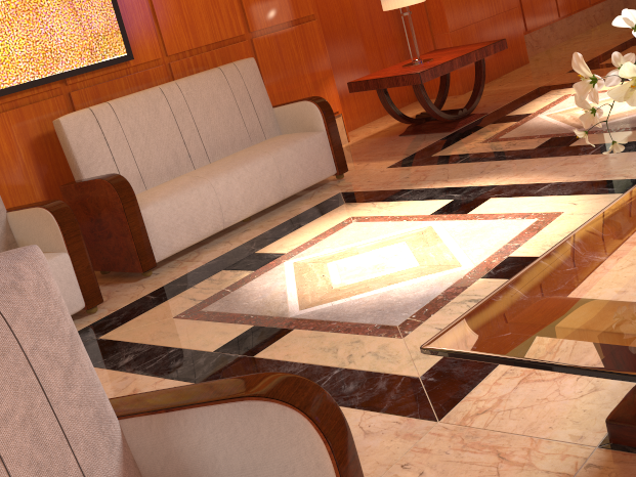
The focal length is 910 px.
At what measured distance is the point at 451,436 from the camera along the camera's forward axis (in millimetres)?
2605

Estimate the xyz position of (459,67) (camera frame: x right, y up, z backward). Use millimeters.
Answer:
(1061, 1287, -6706)

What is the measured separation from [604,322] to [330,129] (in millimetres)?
4295

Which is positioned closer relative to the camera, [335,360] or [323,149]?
[335,360]

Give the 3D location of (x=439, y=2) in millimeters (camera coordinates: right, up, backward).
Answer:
(1117, 2163, -8152)

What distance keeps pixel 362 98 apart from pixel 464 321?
243 inches

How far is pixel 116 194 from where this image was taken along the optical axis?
16.0 feet

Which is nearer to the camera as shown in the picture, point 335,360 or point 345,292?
point 335,360

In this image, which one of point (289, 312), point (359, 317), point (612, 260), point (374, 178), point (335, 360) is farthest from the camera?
point (374, 178)

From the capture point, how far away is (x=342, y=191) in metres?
5.83

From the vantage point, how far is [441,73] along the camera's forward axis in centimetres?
656

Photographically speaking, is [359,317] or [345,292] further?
[345,292]

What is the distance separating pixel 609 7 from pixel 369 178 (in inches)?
260

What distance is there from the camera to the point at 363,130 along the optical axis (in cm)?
787

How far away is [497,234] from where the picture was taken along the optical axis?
13.8 ft

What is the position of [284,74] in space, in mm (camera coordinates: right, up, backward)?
(-258, 1251, -6855)

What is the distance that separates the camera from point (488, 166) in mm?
5494

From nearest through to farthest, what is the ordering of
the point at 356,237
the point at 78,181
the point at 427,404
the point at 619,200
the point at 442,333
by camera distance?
the point at 442,333 → the point at 619,200 → the point at 427,404 → the point at 356,237 → the point at 78,181

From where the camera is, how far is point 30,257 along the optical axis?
5.78 ft

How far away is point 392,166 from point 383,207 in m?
1.04

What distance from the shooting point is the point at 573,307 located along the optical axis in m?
2.01

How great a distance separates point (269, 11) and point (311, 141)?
1374 millimetres

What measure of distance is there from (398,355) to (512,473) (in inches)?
35.8
